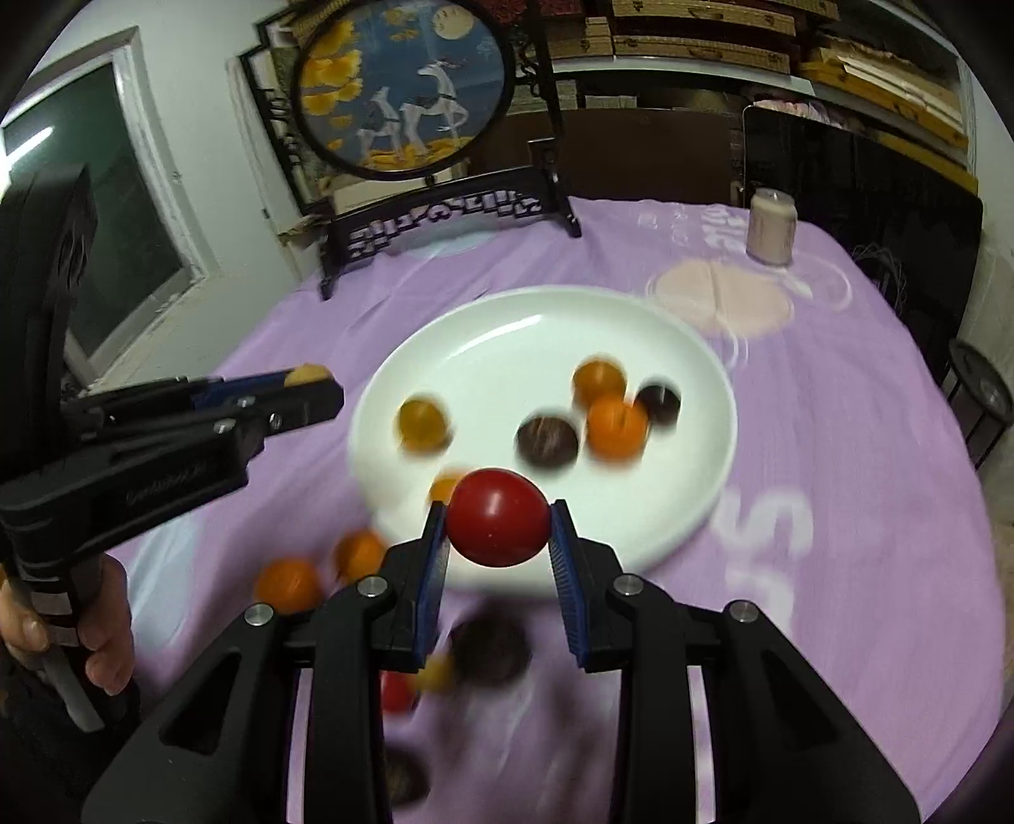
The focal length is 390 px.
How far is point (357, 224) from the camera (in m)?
0.515
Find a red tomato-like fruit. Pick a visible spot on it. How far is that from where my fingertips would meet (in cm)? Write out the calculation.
Where the fingertips would meet: at (505, 521), depth ≈ 12.9 cm
Red tomato-like fruit: at (498, 517), depth ≈ 10.5 cm
Ahead = object depth − fingertip depth = 10.5 − 12.9 = -2.4 cm
Right of the fingertips ≈ -0.2 cm
Down from the fingertips ≈ -0.8 cm
Total distance = √(ahead² + right² + down²) = √((-2.4)² + (-0.2)² + (-0.8)²) = 2.5 cm
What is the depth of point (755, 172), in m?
0.764
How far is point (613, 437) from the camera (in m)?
0.221
